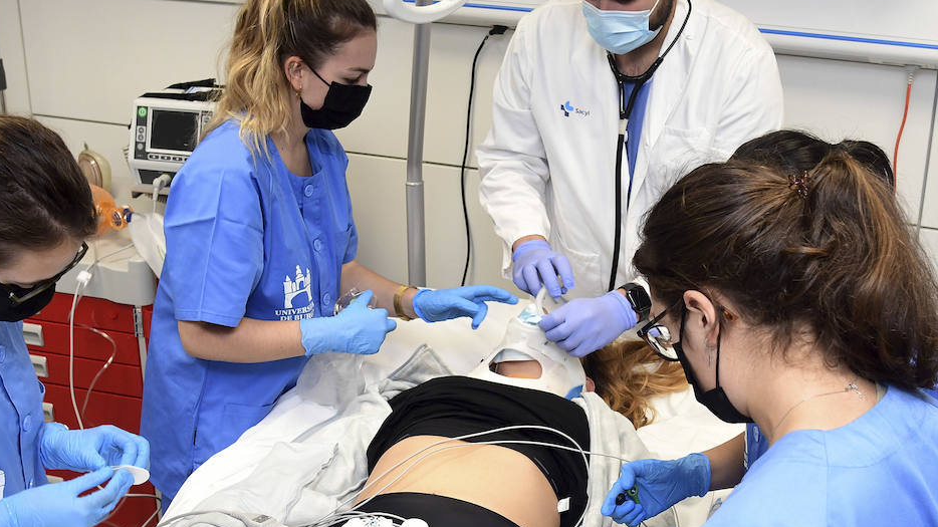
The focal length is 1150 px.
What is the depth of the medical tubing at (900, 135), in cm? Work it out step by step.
Opposite edges: (912, 70), (893, 182)
Physical size ~ 25.3 cm
Size in pixels = sqrt((912 - 893)**2 + (182 - 70)**2) = 114 px
Depth = focal length * physical size / size in pixels = 1150 * 25.3 / 114 = 255.2 cm
